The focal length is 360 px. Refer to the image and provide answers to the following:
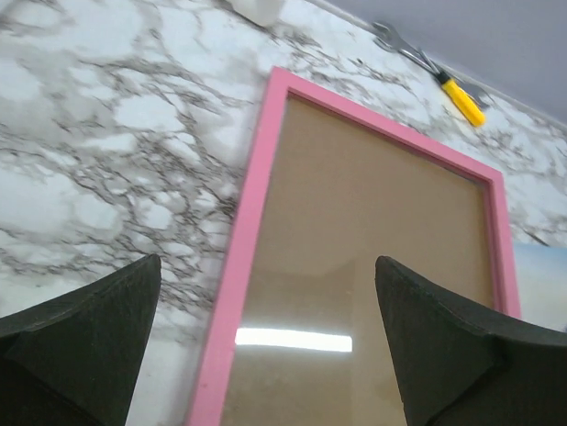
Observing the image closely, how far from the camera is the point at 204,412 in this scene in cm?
23.9

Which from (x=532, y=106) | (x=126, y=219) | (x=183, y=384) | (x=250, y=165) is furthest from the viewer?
(x=532, y=106)

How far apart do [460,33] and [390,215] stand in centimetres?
33.2

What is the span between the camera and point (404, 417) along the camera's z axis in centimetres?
31.7

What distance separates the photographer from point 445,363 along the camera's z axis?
0.279 feet

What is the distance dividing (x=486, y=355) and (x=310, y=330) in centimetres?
25.3

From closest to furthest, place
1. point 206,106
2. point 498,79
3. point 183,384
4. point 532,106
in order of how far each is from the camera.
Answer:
point 183,384
point 206,106
point 498,79
point 532,106

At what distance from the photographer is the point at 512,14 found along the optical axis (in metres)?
0.498

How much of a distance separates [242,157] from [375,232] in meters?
0.158

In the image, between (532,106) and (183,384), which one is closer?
(183,384)

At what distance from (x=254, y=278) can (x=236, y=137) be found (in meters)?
0.139

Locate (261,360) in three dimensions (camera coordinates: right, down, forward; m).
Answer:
(-0.017, 0.117, 0.284)

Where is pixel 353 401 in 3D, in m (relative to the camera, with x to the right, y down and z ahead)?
(0.060, 0.161, 0.301)

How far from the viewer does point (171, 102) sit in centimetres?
33.5

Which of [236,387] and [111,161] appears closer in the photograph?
[236,387]

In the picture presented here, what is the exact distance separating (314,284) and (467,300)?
23.5cm

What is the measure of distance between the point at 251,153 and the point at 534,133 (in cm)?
54.5

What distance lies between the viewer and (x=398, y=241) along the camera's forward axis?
387 millimetres

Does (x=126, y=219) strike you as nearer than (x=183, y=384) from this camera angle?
No

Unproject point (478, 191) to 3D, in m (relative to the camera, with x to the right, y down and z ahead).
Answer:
(0.258, -0.028, 0.472)

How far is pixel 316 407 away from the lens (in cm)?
28.7

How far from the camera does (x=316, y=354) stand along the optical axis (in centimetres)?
30.3

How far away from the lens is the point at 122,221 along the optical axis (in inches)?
10.96
